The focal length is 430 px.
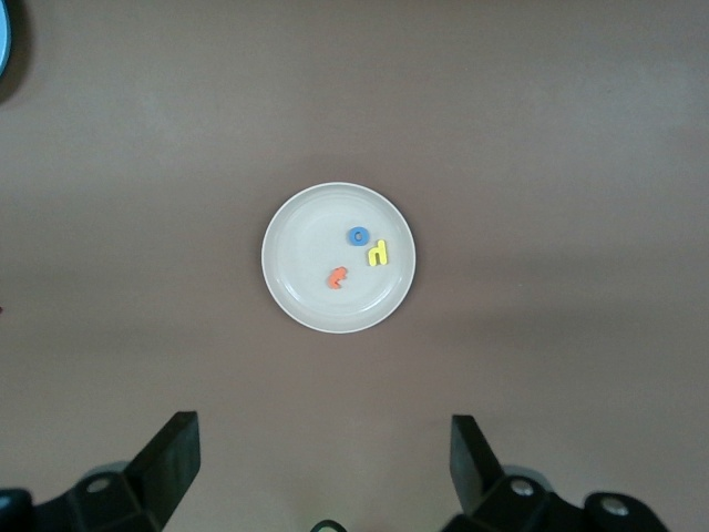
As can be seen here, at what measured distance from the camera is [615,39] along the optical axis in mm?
518

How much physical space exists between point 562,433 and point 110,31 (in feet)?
2.689

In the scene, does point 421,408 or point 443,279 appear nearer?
point 443,279

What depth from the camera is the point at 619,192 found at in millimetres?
558

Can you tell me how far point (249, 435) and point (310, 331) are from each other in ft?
0.625

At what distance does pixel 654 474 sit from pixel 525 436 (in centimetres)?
21.0

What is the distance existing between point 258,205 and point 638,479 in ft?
2.281

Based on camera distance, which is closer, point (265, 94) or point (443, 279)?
point (265, 94)

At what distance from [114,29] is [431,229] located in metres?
0.466

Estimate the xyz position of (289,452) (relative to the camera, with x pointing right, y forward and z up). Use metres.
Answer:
(-0.102, 0.646, -0.280)

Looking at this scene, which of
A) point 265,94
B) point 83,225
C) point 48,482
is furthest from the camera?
point 48,482

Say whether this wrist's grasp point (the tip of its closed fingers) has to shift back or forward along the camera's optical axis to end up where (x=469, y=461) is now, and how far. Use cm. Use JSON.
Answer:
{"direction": "back", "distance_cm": 4.0}

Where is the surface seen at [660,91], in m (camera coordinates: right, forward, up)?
(0.379, 0.530, 0.220)

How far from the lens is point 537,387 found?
61.8cm

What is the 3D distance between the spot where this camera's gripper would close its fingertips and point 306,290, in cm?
42.7

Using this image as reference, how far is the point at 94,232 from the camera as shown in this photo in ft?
1.887

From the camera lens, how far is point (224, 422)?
63.7 cm

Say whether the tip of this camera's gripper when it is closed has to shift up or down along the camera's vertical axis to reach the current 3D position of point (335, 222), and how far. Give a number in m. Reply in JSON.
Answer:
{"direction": "up", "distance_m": 0.120}

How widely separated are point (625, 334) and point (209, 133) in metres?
0.628

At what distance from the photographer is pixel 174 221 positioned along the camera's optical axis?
1.874 feet

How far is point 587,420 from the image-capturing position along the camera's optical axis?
629mm

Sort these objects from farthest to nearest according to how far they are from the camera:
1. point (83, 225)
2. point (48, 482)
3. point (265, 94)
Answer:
point (48, 482) → point (83, 225) → point (265, 94)

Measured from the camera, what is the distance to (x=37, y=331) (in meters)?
0.607

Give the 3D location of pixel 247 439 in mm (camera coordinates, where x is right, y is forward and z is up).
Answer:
(-165, 642, -258)

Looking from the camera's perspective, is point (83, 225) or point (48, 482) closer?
point (83, 225)

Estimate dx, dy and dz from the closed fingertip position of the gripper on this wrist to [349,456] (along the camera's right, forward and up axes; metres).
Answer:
(-0.001, 0.483, -0.225)

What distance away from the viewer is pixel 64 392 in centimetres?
62.8
